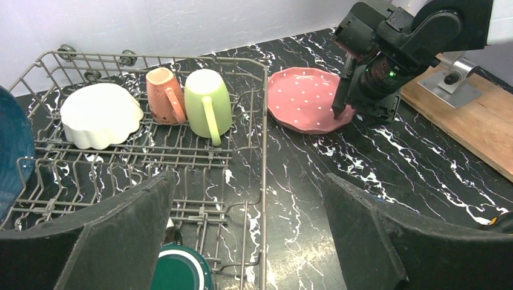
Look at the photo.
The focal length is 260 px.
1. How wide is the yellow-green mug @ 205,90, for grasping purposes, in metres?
0.072 metres
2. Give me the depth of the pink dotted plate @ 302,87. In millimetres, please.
580 millimetres
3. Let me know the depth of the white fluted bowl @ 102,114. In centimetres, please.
44.8 centimetres
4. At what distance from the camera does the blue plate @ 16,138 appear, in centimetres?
41.7 centimetres
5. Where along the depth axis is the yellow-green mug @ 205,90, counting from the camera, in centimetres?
40.9 centimetres
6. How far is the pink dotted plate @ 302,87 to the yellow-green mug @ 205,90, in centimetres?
25.5 centimetres
